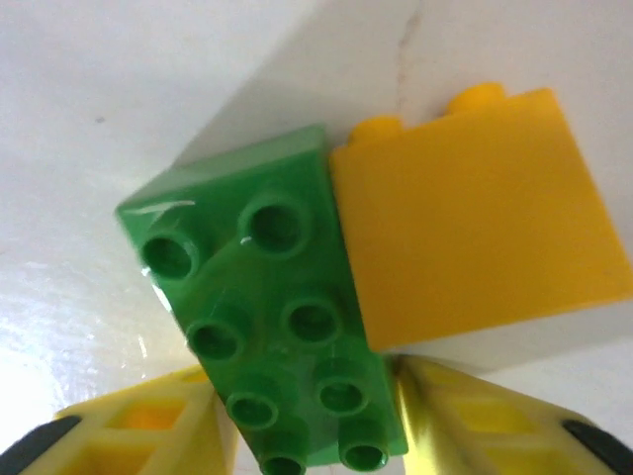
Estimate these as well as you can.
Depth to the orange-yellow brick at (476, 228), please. The camera is 48 millimetres from the orange-yellow brick at (476, 228).
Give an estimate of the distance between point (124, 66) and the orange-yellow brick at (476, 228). I get 61 millimetres.
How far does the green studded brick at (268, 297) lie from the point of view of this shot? Somewhere near 63 millimetres.
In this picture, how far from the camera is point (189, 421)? I'd estimate 63 millimetres.
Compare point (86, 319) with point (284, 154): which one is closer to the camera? Should be point (284, 154).
